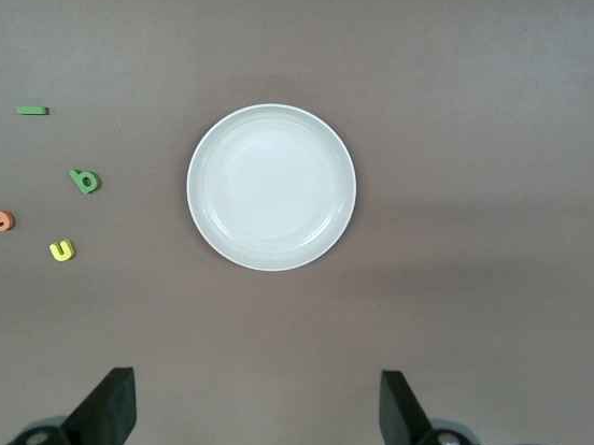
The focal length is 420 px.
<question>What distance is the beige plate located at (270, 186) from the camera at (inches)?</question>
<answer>roughly 19.9 in</answer>
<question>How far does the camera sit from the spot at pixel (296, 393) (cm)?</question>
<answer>roughly 58.1 cm</answer>
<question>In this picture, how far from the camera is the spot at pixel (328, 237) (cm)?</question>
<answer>roughly 51.0 cm</answer>
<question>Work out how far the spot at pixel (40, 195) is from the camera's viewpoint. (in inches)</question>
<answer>roughly 19.8 in</answer>
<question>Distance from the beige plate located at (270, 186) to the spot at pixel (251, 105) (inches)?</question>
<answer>roughly 3.8 in</answer>
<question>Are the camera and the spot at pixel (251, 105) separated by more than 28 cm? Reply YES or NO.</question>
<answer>YES</answer>
